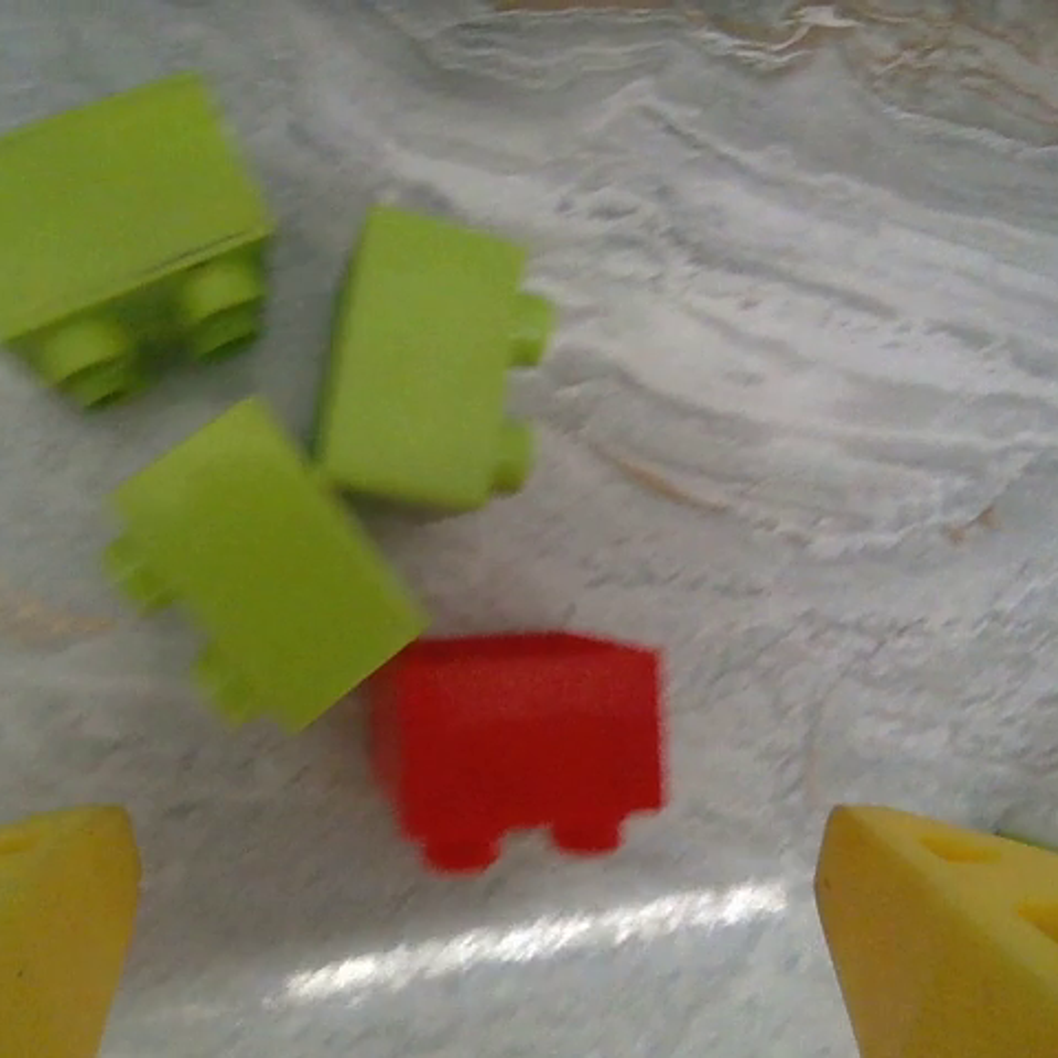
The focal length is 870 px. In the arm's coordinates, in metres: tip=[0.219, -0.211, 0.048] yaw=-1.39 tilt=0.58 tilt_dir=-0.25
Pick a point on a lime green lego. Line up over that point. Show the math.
Lime green lego: pixel (98, 230)
Going straight down, the gripper lands at: (471, 849)
Gap right in the image: about -0.040 m
Gap up in the image: about 0.066 m
Image right, in the arm's axes = (cos(yaw), sin(yaw)) = (cos(-1.39), sin(-1.39)) = (0.180, -0.984)
Image up, in the arm's axes = (-sin(yaw), cos(yaw)) = (0.984, 0.180)
Move = gap right * image right + gap up * image up = -0.040 * (0.180, -0.984) + 0.066 * (0.984, 0.180) = (0.058, 0.051) m
New position = tip + move = (0.219, -0.211) + (0.058, 0.051) = (0.277, -0.160) m
Distance to move = sqrt(0.058^2 + 0.051^2) = 0.077 m
Lined up before moving (within 0.02 m)? 0.077 >= 0.02, so no
